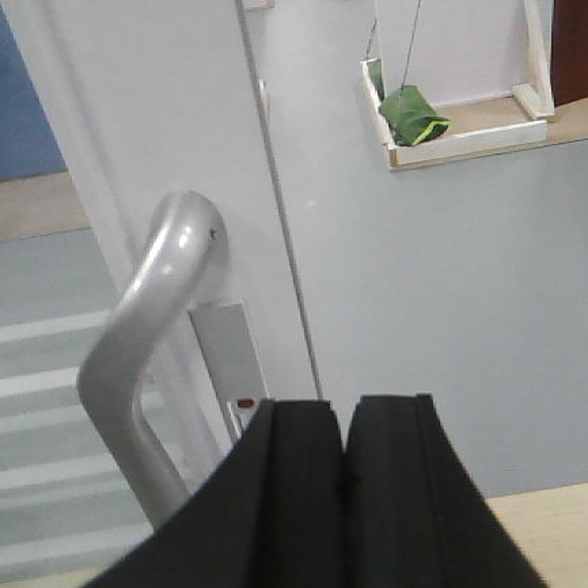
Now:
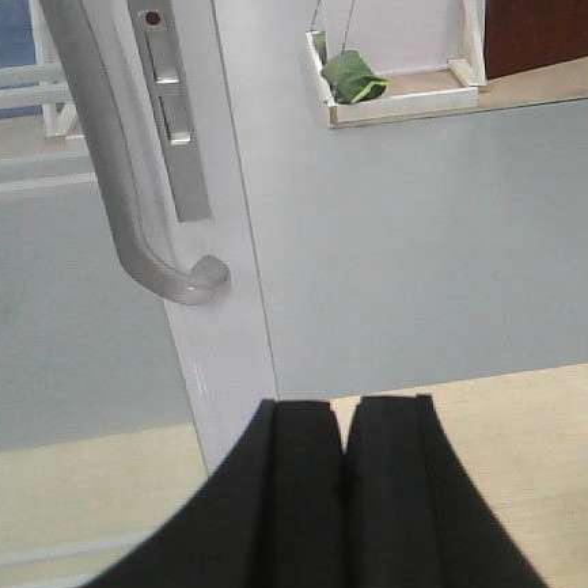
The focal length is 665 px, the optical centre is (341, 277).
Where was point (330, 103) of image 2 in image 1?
[390, 146]
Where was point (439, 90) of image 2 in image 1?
[504, 124]
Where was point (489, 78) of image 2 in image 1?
[557, 105]
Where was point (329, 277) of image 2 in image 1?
[394, 350]
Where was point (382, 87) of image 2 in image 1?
[444, 126]
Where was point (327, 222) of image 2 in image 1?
[390, 282]
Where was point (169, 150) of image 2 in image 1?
hidden
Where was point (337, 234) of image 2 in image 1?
[401, 296]
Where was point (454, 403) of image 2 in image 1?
[541, 519]
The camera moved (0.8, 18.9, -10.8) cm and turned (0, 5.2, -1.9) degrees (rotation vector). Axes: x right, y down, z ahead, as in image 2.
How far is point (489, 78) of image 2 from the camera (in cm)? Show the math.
Match in image 1: (557, 105)
Lens distortion: small
Corrected for the turn = (557, 105) rotated by (0, -5.2, 1.9) degrees = (497, 115)
Parallax in y = 115 - 78 = 37 px
Pixels from centre = 115 - 277 = -162 px
Depth = (focal length * move down - pixels from centre * move ahead) / parallax = (665 * 18.9 - (-162) * (-10.8)) / 37 = (12568.5 - 1749.6) / 37 = 10818.9 / 37 = 292.4 cm
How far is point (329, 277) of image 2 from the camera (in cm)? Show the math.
Match in image 1: (394, 350)
Lens distortion: small
Corrected for the turn = (394, 350) rotated by (0, -5.2, 1.9) degrees = (331, 350)
Parallax in y = 350 - 277 = 73 px
Pixels from centre = 350 - 277 = 73 px
Depth = (focal length * move down - pixels from centre * move ahead) / parallax = (665 * 18.9 - 73 * (-10.8)) / 73 = (12568.5 - (-788.4)) / 73 = 13356.9 / 73 = 183.0 cm
